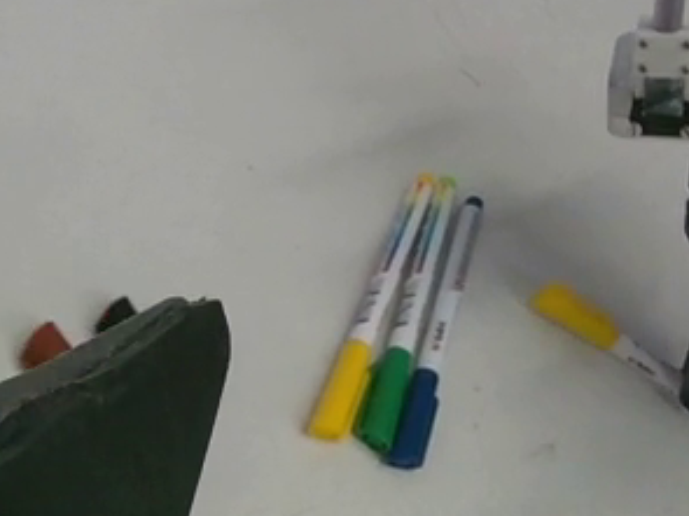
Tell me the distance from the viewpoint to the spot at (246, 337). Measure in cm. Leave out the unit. 35.1
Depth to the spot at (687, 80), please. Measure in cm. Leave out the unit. 28.6
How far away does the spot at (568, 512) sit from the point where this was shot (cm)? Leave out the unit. 36.1
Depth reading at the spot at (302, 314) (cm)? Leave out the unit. 36.6
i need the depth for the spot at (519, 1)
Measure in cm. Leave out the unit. 54.2
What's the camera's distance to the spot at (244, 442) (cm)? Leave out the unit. 32.9
